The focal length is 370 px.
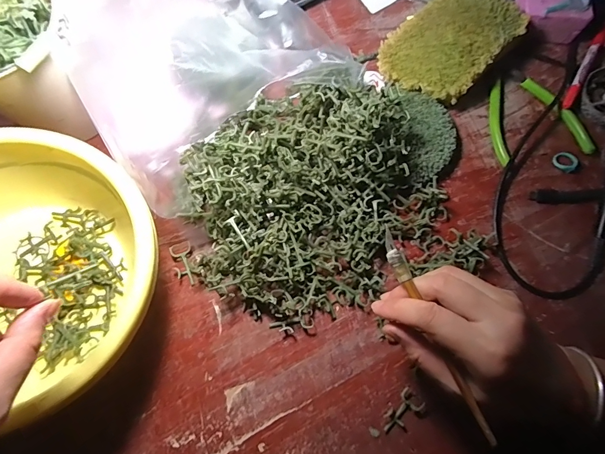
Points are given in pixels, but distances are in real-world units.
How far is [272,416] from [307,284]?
11.9 cm

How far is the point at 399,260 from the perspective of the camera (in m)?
0.267

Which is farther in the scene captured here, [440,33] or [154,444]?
[440,33]

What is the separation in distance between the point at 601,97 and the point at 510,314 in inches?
13.05

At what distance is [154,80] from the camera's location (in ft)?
1.309

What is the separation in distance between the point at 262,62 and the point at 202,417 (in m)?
0.328

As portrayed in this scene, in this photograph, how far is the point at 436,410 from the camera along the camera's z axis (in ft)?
1.077

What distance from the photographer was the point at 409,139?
37.2 centimetres

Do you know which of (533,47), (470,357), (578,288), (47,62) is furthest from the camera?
(533,47)

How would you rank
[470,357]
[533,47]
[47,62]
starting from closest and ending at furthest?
[470,357]
[47,62]
[533,47]

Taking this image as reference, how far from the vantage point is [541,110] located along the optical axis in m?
0.405

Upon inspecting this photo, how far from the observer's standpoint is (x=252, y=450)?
0.320 metres

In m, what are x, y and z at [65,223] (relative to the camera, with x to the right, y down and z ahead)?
(-0.229, -0.004, 0.360)

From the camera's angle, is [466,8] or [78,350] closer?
[78,350]

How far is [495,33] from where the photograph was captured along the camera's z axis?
1.221 ft

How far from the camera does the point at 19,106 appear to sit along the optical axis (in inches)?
12.75

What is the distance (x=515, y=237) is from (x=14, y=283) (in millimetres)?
400

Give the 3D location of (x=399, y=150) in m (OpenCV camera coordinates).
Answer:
(0.089, -0.069, 0.338)

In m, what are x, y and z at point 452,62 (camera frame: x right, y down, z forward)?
(0.151, -0.166, 0.374)

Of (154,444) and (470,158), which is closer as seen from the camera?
(154,444)

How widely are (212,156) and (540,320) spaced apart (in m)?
0.341

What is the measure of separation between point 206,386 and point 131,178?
19.5cm

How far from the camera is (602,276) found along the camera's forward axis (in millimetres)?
354
